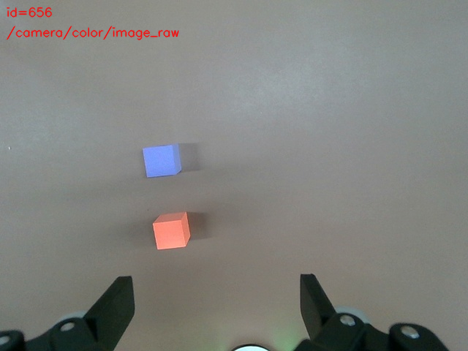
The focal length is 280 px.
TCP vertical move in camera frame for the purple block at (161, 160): up
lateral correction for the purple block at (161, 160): 0.134 meters to the left
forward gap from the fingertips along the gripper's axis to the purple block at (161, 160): 0.410 meters
